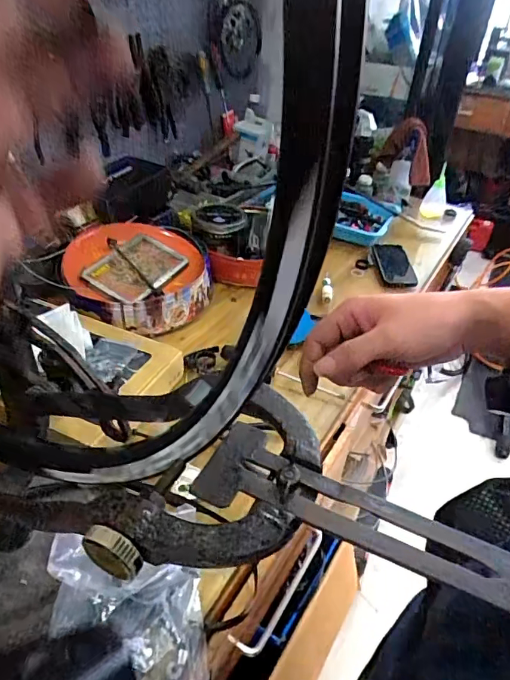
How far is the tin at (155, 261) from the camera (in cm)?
92.5
